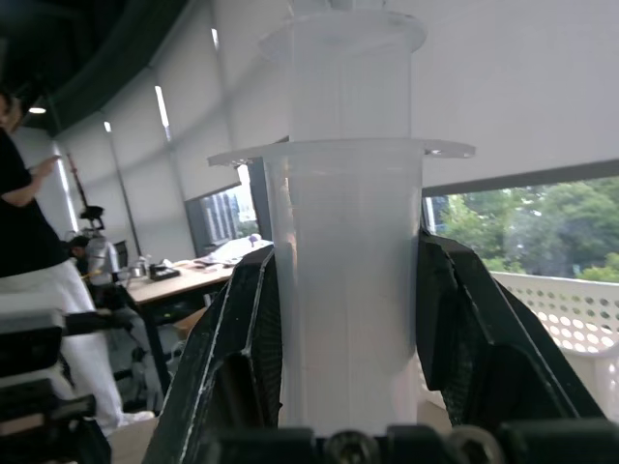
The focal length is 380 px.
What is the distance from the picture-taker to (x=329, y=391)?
0.301 ft

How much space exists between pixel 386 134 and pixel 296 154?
0.83 inches

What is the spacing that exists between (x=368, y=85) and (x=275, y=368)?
0.065m

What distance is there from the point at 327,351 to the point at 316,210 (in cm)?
3.3

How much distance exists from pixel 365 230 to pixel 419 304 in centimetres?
2.1

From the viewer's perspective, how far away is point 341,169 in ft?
0.263

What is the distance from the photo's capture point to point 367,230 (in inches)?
3.26

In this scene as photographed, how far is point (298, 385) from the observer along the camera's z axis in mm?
92

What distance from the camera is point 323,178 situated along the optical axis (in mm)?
81

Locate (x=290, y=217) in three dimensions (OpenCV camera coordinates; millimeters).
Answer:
(-3, -3, 84)

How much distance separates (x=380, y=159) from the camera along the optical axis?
0.262 ft

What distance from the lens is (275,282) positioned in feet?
0.288

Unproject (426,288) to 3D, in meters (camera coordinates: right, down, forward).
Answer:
(0.026, 0.012, 0.081)

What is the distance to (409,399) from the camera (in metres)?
0.097

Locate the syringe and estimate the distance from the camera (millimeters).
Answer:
(352, 280), 85 millimeters
